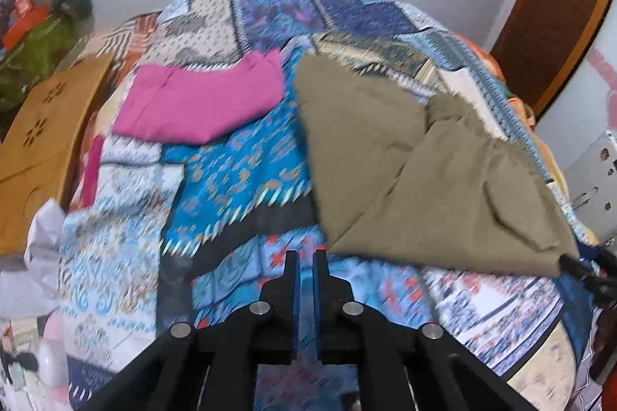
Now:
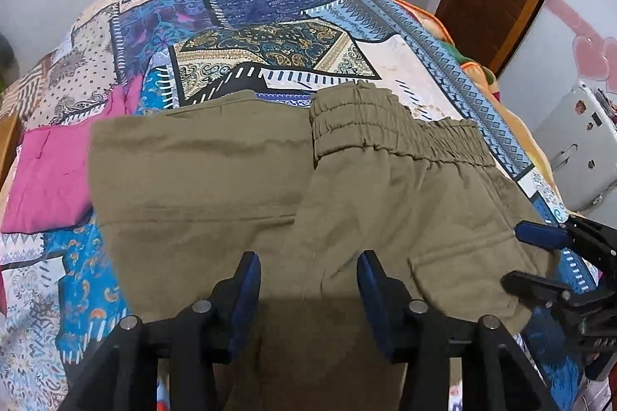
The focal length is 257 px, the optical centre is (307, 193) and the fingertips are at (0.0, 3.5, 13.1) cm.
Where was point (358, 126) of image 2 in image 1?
[458, 120]
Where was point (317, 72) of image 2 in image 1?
[417, 82]
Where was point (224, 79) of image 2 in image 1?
[364, 69]
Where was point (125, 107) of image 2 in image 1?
[272, 68]
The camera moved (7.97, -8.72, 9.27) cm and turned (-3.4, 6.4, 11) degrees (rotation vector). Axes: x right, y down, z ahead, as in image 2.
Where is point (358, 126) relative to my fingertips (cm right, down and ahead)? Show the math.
In image 1: (458, 120)
Lens distortion: too large to triangulate
Estimated depth ≈ 14.2 cm
Right of the camera ≈ 2.9 cm
Down from the camera ≈ -3.9 cm
From the fingertips = (right, down, depth) - fingertips = (2.9, -3.9, 14.2) - (0.0, 3.5, 13.1) = (2.9, -7.4, 1.1) cm
Between the fingers? no
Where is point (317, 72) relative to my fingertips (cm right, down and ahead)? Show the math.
In image 1: (417, 82)
Lens distortion: too large to triangulate
Estimated depth ≈ 24.1 cm
Right of the camera ≈ 1.0 cm
Down from the camera ≈ -12.4 cm
From the fingertips = (right, down, depth) - fingertips = (1.0, -12.4, 24.1) - (0.0, 3.5, 13.1) = (1.0, -15.9, 11.0) cm
Between the fingers? no
